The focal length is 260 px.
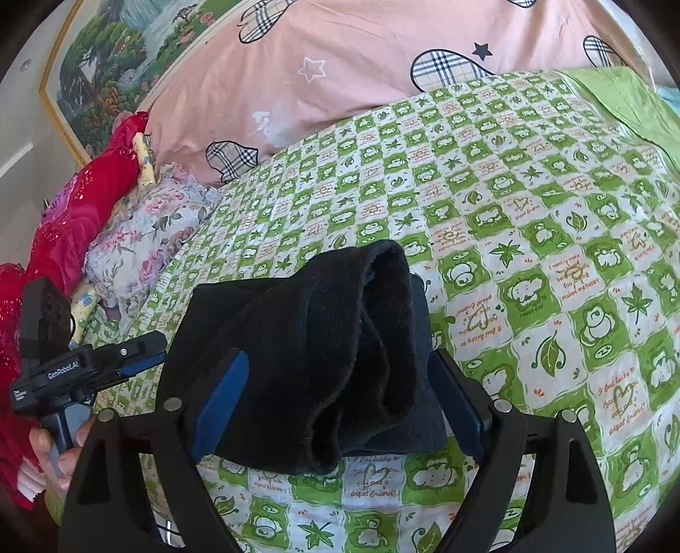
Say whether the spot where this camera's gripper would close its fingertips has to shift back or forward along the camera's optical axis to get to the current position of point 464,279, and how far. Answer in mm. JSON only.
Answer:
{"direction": "forward", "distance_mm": 55}

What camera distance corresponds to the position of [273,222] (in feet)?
1.313

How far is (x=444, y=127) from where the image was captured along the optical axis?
334 mm

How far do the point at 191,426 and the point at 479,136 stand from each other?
1.345 feet

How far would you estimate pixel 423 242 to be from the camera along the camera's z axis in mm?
234

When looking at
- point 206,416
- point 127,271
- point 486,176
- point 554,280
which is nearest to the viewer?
point 206,416

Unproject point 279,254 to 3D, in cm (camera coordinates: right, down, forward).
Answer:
(-7.7, -3.8, 33.7)

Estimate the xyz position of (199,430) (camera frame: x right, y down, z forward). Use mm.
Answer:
(-41, 44, 61)

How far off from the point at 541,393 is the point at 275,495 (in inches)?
7.41

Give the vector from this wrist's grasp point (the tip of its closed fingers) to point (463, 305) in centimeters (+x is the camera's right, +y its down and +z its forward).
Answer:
(8.9, -2.1, 4.3)

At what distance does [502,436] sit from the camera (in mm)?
55

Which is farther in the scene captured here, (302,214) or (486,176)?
(302,214)

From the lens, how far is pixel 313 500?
0.427 ft

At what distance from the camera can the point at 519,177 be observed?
212mm

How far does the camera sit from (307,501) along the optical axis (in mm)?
131

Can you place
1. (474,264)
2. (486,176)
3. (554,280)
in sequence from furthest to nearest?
(486,176)
(474,264)
(554,280)

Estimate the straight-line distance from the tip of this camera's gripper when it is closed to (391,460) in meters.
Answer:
0.080

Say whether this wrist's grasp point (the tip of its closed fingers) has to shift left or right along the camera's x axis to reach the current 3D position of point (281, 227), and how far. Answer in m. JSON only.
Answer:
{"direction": "left", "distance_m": 0.084}

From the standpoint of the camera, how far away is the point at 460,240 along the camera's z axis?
0.691ft

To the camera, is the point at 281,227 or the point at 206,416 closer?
the point at 206,416

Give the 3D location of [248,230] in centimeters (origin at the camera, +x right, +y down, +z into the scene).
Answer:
(-15.3, -9.0, 42.7)

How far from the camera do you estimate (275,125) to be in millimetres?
482

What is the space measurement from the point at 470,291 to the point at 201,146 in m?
0.678

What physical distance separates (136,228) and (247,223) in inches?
13.59

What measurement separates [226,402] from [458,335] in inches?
5.76

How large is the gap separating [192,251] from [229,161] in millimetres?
251

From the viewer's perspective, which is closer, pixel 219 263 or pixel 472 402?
pixel 472 402
